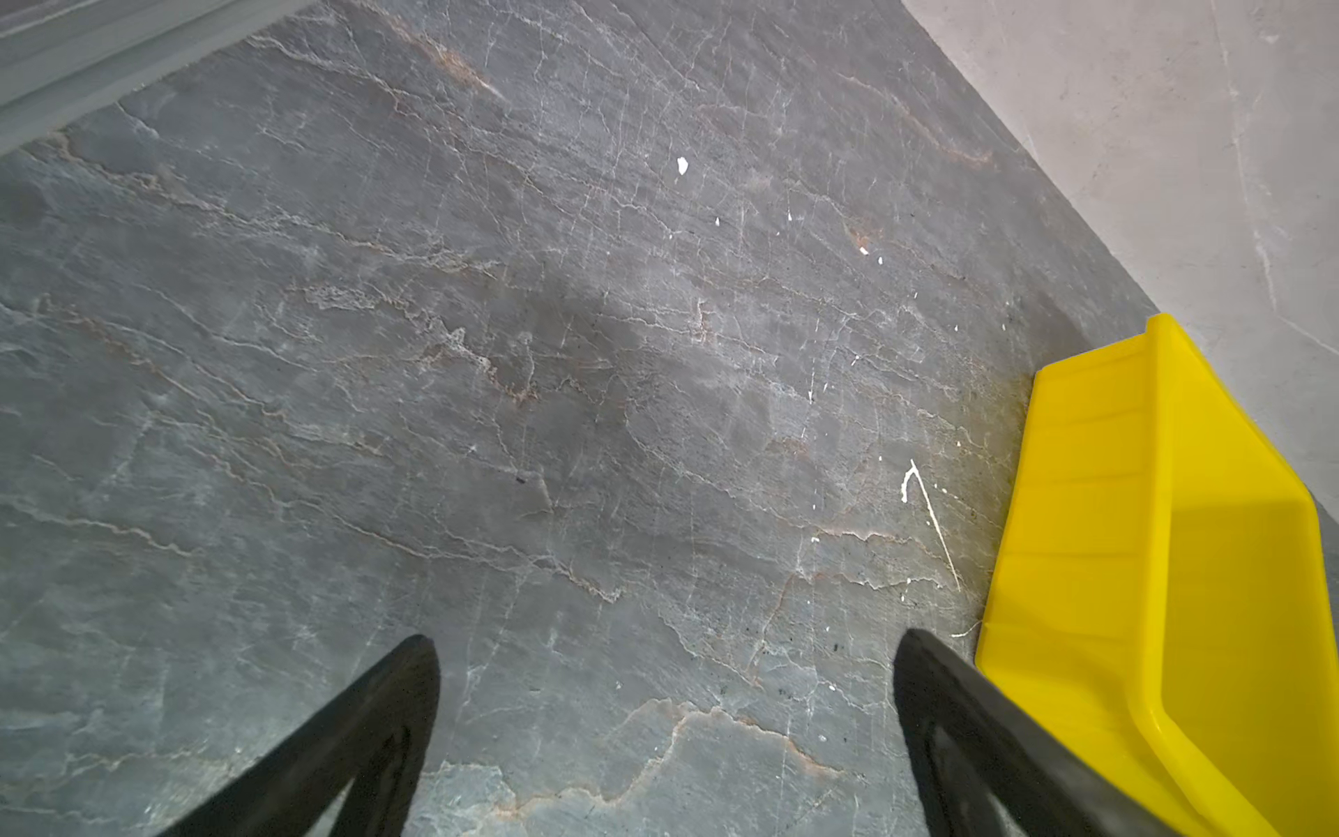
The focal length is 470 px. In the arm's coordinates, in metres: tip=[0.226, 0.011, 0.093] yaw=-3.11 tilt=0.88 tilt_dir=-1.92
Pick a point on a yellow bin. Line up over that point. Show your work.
Yellow bin: at (1160, 632)
Going straight down, the gripper lands at: (563, 635)
Offset right in the image ≈ 0.234 m
Offset up in the image ≈ -0.004 m
Image right, in the arm's axes = (cos(yaw), sin(yaw)) = (cos(-3.11), sin(-3.11)) = (-1.000, -0.032)
Image up, in the arm's axes = (-sin(yaw), cos(yaw)) = (0.032, -1.000)
Move = offset right × image right + offset up × image up = 0.234 × (-1.000, -0.032) + (-0.004) × (0.032, -1.000) = (-0.234, -0.003) m
New position = tip + move = (0.226, 0.011) + (-0.234, -0.003) = (-0.008, 0.008) m
Distance to move = √((-0.234)² + (-0.003)²) = 0.234 m
Already lined up (within 0.02 m)? 0.234 ≥ 0.02, so no
